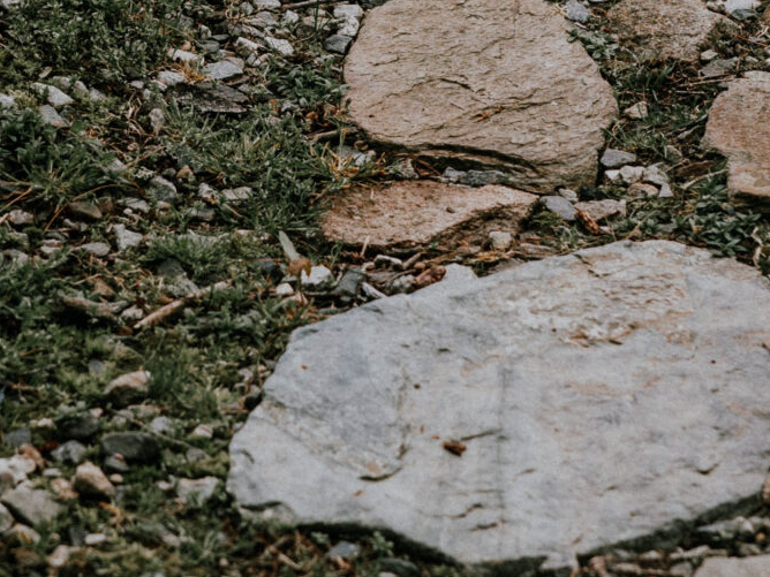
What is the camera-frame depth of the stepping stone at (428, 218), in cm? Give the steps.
Edges: (320, 218), (531, 207)
Real span across the line of sight: about 26.4 cm
Apparent span = sqrt((531 - 320)^2 + (218 - 207)^2) = 211 px
Focal length: about 2240 px
Distance from the camera = focal length * real span / apparent span = 2240 * 26.4 / 211 = 280.3 cm
